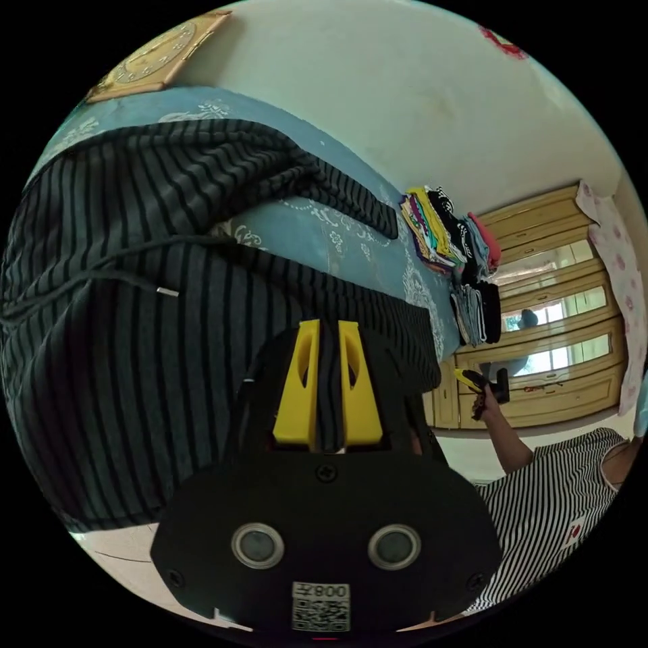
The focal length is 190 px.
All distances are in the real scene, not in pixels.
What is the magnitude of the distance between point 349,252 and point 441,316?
1090 millimetres

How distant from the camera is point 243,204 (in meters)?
0.402

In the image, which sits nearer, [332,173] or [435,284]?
[332,173]

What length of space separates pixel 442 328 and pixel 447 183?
1416 mm

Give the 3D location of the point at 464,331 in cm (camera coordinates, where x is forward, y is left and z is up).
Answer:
(167.8, -142.1, -1.2)

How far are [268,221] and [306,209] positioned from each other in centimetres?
18.0

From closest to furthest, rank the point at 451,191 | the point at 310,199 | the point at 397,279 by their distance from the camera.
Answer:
the point at 310,199 < the point at 397,279 < the point at 451,191

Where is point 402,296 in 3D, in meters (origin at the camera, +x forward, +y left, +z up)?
(0.922, -0.385, 0.171)

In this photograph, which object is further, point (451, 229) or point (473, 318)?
point (473, 318)

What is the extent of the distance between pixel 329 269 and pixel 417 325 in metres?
0.607

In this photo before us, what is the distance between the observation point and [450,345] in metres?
1.399

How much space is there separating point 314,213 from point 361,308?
38.1cm

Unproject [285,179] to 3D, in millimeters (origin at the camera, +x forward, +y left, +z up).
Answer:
(470, 129, 466)

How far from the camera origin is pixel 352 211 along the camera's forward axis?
75.0 centimetres

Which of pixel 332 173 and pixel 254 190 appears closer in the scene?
pixel 254 190

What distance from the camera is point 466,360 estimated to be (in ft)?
7.507

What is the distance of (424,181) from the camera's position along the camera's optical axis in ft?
4.200

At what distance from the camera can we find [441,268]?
4.796 ft

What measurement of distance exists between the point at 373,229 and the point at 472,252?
1.309 meters

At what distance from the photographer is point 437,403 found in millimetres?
2567

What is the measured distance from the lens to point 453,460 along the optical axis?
220.3 centimetres

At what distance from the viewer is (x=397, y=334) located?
73.7 cm

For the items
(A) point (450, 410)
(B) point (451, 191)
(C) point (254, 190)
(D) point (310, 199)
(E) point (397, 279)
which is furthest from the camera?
(A) point (450, 410)
